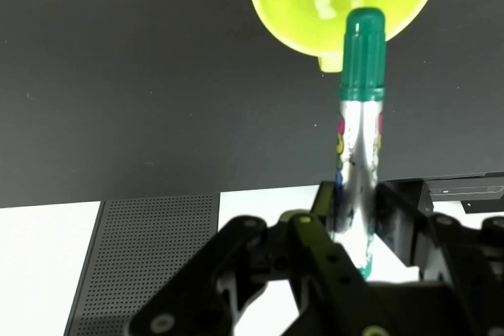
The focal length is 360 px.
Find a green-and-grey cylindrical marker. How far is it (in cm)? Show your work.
Pixel: (352, 198)
Endpoints: (337, 140), (380, 144)
Apparent size = √((380 - 337)² + (144 - 140)²) = 43 px
Physical size ≈ 1.8 cm
Depth = focal length · physical size / apparent size = 360 · 1.8 / 43 = 15.1 cm
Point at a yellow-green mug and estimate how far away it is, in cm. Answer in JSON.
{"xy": [302, 12], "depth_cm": 20.0}
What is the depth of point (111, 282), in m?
0.820
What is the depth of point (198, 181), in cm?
46.5
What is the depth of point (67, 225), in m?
0.906
